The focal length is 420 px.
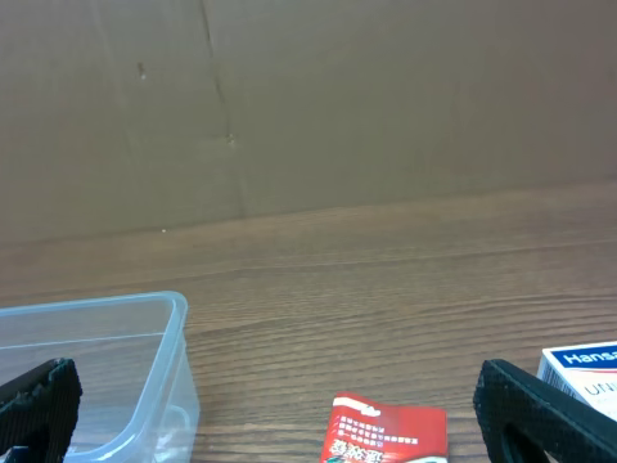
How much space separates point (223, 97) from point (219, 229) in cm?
19.1

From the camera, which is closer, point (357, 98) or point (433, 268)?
point (433, 268)

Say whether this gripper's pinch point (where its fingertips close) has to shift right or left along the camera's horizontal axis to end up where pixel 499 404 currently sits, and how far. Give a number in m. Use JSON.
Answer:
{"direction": "right", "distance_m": 0.047}

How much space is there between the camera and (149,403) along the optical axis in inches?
8.14

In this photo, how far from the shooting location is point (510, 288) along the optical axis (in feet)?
1.376

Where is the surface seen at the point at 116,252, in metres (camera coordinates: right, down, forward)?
(-0.282, 0.031, 0.589)

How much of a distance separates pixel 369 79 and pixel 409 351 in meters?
0.357

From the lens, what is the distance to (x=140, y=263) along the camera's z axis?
551 mm

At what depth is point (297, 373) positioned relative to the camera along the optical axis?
0.347 metres

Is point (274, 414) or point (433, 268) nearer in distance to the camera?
point (274, 414)

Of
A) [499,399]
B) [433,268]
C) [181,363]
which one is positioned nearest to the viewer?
[499,399]

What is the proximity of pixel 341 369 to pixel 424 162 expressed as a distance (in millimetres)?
359

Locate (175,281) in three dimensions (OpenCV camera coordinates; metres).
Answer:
(-0.164, 0.061, 0.500)

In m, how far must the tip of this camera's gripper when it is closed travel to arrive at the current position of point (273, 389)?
0.259

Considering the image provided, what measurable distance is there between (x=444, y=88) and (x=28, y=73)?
55.9cm

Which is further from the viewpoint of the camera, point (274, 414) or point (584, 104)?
point (584, 104)

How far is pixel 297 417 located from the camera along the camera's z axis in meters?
0.309

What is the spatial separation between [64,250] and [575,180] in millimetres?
763

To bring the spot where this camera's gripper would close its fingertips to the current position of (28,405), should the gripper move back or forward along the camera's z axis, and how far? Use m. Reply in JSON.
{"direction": "back", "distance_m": 0.021}

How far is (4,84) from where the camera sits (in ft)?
1.764

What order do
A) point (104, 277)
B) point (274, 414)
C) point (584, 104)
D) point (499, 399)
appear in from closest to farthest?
point (499, 399) → point (274, 414) → point (104, 277) → point (584, 104)

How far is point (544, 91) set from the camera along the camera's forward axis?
566 millimetres

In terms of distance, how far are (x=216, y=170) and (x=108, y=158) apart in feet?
0.528

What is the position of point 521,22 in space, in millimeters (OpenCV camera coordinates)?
(258, -255, 529)

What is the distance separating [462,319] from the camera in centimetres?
38.7

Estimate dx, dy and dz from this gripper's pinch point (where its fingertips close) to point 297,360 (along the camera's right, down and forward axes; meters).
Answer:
(-0.001, 0.077, 0.267)

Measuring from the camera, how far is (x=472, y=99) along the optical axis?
568 millimetres
